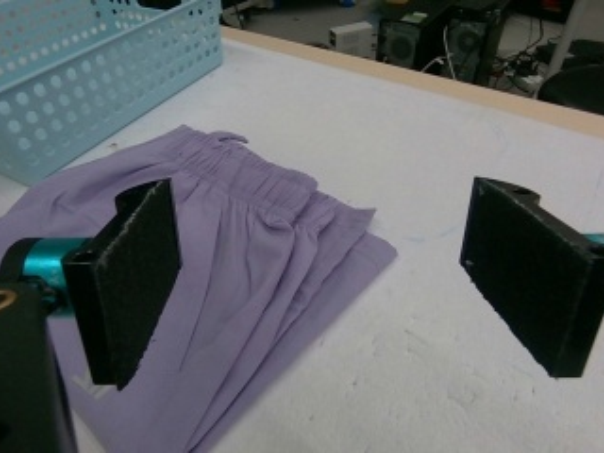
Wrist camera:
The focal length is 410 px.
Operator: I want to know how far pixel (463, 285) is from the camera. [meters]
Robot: 0.250 m.
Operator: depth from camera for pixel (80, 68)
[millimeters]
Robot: 323 mm.
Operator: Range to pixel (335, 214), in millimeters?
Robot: 288 mm.
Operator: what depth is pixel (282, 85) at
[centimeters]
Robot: 44.3 cm.
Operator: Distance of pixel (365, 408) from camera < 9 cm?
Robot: No.
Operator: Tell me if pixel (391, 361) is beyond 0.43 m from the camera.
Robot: No.
